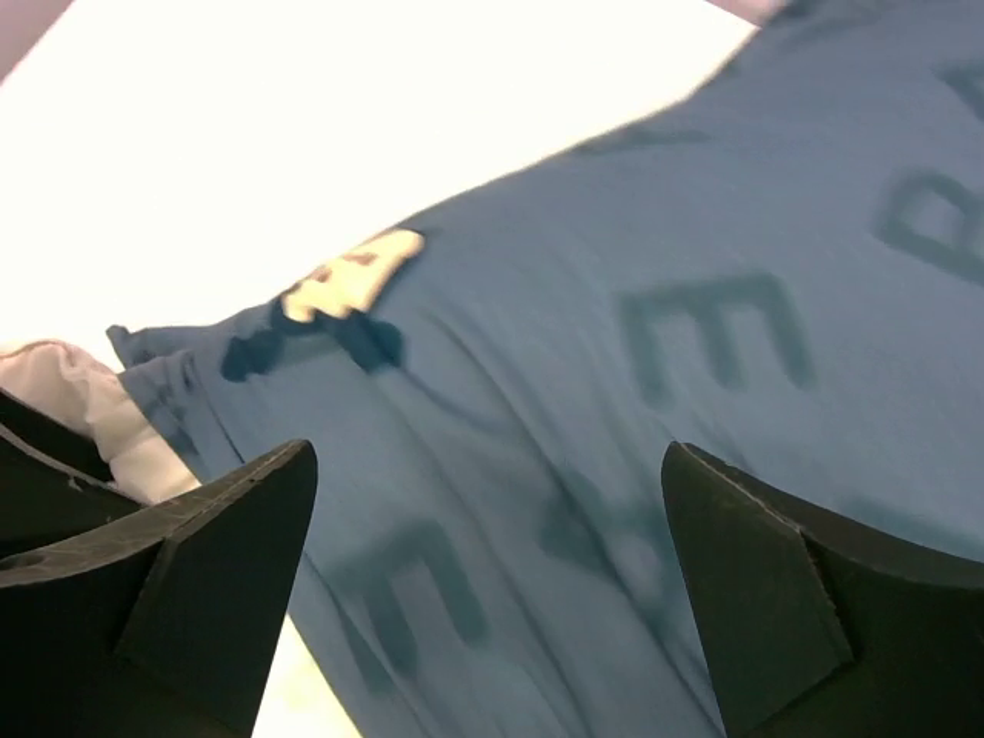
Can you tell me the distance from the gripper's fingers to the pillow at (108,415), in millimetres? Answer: 184
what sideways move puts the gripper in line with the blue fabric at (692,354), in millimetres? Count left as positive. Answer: -70
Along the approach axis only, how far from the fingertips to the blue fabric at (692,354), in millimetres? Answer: 50
